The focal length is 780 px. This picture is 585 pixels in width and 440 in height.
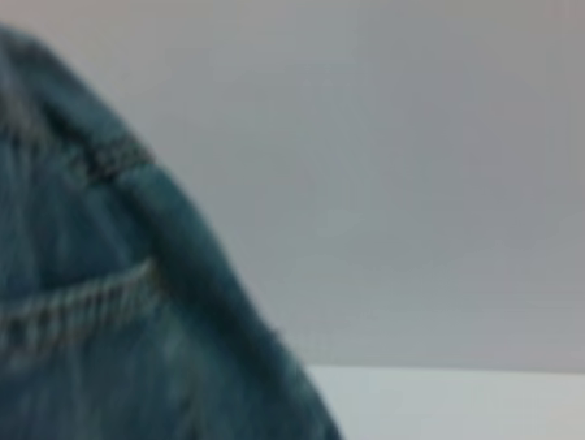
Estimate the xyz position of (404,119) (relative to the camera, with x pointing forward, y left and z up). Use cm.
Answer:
(36.2, -5.2, 4.6)

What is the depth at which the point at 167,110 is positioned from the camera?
0.412 metres

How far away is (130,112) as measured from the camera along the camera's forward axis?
42.2cm

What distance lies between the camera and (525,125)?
34.1 cm

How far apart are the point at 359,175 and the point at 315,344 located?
0.100 metres

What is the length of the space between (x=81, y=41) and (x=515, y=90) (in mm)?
223

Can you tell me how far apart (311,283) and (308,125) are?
84 mm

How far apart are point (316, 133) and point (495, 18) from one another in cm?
9.8

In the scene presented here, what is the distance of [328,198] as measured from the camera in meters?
0.391

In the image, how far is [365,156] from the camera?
1.234 feet

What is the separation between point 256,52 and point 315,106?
38 mm

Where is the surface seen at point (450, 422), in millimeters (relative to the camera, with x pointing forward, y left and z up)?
(343, -69, -89)

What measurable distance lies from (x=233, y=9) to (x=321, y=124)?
0.223ft

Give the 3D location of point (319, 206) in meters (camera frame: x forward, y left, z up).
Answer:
(0.395, -0.013, 0.007)

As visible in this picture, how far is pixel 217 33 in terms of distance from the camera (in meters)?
0.386

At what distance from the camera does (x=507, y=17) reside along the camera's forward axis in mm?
330

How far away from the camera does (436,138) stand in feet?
1.178

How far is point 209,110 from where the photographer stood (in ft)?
1.320
